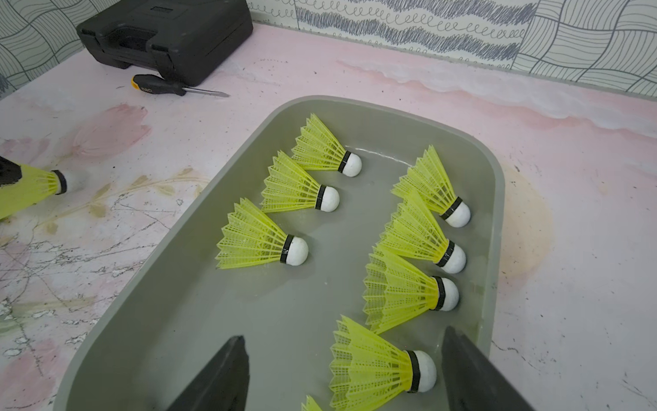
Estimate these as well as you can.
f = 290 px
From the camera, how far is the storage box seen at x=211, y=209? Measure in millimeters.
about 285 mm
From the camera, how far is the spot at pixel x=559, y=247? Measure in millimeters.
about 282 mm
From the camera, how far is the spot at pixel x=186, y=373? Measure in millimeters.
about 257 mm
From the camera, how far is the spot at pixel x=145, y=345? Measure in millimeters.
about 254 mm
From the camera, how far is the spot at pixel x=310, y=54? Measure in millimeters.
about 501 mm
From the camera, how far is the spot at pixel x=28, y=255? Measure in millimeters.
about 335 mm
